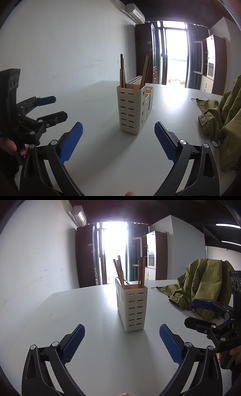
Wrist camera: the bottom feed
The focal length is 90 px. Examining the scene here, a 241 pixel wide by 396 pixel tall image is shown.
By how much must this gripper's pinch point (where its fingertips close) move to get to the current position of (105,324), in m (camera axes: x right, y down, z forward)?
(-0.072, 0.069, 0.254)

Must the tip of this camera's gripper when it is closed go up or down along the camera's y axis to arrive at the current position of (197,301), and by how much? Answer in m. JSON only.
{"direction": "up", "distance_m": 0.031}

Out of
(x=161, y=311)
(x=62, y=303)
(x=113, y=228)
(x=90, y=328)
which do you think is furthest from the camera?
(x=113, y=228)

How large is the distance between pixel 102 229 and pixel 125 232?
86.4cm

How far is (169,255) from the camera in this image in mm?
2066

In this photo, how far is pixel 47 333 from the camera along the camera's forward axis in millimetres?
304

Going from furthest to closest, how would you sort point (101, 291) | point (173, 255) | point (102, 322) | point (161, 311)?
1. point (173, 255)
2. point (101, 291)
3. point (161, 311)
4. point (102, 322)

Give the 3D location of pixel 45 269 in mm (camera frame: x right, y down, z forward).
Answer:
(-842, -334, 717)

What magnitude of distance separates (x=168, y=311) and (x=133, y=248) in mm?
3107

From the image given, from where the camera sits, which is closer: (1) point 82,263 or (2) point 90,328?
(2) point 90,328

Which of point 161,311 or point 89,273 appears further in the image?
point 89,273

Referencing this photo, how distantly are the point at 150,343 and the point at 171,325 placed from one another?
0.477ft

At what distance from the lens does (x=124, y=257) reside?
319.6 centimetres

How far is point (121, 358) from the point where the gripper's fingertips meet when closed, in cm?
17.1

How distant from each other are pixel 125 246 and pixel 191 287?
3117 mm

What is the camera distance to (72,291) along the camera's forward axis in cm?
81.8

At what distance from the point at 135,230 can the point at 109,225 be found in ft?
3.22

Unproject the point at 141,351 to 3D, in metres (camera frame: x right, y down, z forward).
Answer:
(0.061, 0.159, 0.253)

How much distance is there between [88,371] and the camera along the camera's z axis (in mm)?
188

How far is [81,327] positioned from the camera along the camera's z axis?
100mm

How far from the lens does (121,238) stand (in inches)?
112.22

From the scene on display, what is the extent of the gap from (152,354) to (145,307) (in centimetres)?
15.8

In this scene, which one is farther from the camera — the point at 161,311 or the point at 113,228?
the point at 113,228

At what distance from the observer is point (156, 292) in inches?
27.00

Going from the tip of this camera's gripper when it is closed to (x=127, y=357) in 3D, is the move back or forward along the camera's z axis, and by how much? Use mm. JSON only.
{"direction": "forward", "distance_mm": 104}

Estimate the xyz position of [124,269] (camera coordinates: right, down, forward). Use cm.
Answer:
(10.2, -115.7, 337.8)

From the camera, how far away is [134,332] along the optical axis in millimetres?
333
